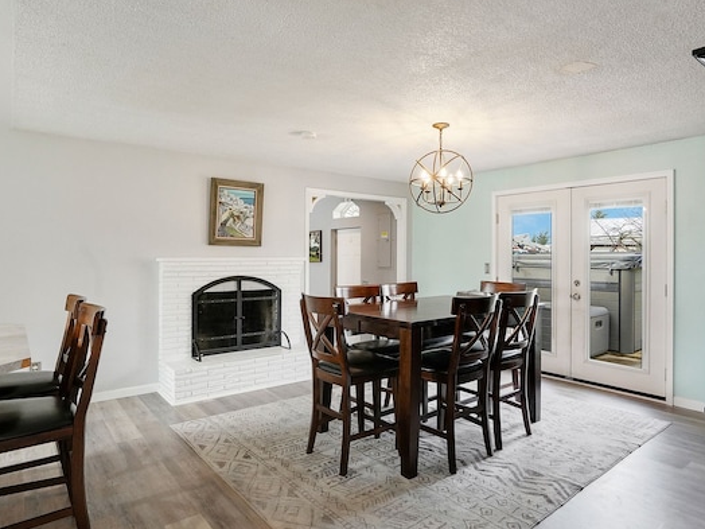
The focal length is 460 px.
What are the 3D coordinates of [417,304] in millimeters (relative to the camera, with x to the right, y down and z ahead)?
(527, 325, 3727)

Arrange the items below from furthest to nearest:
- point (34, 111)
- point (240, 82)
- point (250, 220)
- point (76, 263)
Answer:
point (250, 220), point (76, 263), point (34, 111), point (240, 82)

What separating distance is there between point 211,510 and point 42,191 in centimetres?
307

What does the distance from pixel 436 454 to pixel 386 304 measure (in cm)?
117

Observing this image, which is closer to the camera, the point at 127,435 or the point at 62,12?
the point at 62,12

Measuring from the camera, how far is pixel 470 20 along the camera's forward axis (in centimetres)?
203

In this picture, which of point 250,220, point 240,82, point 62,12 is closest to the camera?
point 62,12

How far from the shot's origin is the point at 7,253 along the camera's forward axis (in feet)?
12.3

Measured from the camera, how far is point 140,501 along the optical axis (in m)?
2.45

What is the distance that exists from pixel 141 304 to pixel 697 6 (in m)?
4.49

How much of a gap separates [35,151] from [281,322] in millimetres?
2803

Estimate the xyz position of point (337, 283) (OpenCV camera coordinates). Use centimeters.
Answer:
(-28, 33, 818)

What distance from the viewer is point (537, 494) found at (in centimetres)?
255

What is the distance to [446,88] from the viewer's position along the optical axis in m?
2.82

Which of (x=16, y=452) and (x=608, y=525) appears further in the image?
(x=16, y=452)

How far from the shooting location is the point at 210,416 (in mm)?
3783

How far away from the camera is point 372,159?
16.1 feet

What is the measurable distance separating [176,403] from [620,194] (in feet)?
15.1

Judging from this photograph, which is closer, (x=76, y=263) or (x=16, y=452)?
(x=16, y=452)

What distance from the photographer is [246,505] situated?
2.42 meters

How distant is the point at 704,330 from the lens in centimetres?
400

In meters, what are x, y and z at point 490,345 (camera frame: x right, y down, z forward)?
(0.90, 0.52, 3.01)

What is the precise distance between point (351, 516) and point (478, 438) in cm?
136
